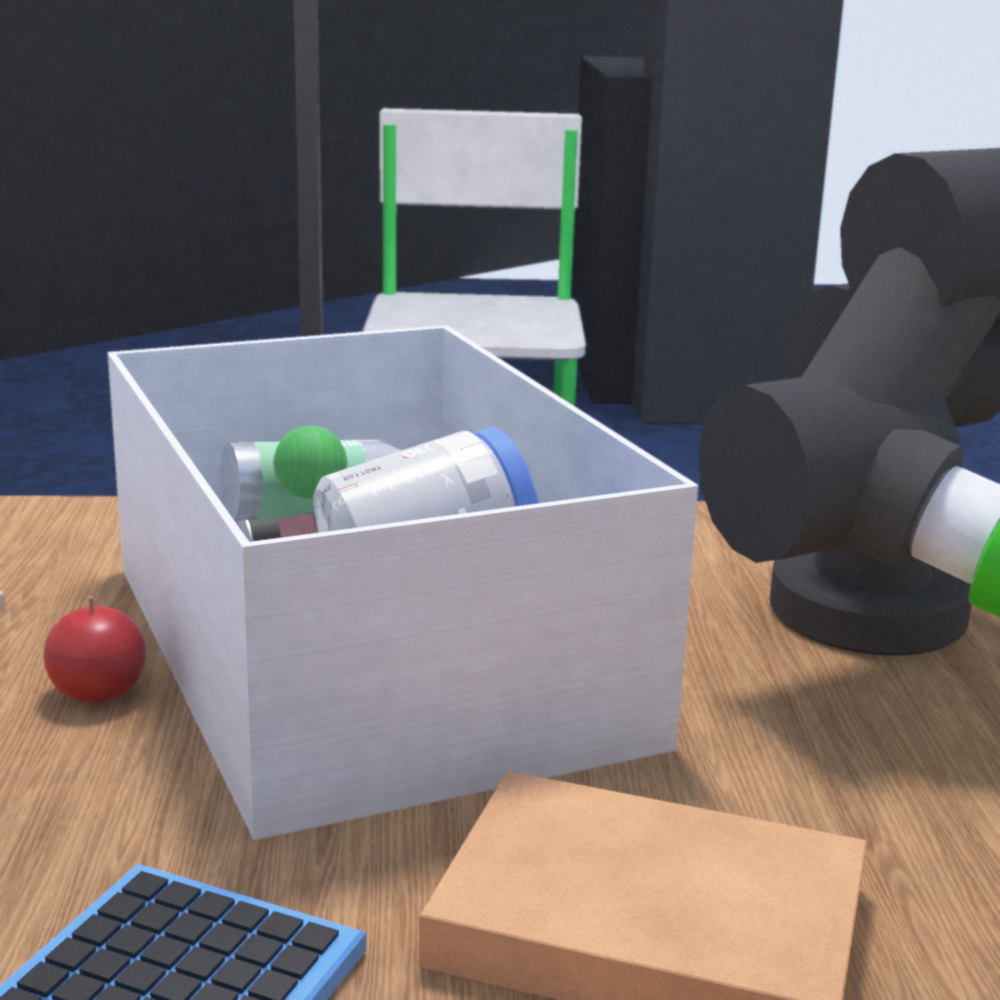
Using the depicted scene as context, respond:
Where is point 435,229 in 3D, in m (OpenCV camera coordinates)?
(-0.235, -0.984, 5.349)

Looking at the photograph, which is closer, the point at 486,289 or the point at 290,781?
the point at 290,781

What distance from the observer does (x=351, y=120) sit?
494.6 cm

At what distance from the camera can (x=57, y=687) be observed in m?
0.906

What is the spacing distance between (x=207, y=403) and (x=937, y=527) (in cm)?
53.3

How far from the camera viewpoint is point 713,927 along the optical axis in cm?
67.8

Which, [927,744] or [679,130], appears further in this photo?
[679,130]

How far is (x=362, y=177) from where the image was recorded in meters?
5.045

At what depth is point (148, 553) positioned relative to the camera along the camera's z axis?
0.990 metres

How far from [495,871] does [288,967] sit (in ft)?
0.362

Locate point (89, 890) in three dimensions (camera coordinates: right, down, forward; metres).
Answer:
(-0.207, 0.197, 0.740)

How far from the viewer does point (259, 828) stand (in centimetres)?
78.4

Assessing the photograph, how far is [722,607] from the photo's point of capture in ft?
3.536

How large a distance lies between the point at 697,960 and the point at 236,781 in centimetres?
28.3

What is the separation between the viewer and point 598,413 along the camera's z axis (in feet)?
13.017

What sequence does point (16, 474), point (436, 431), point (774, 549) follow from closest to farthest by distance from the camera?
point (774, 549), point (436, 431), point (16, 474)

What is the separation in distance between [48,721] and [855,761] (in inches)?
19.24
